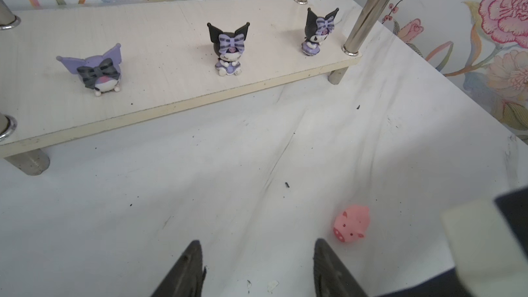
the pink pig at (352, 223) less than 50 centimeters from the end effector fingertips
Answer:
Yes
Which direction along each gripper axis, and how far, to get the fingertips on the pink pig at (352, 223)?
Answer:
Right by 11.1 centimeters / down by 12.1 centimeters / forward by 11.9 centimeters
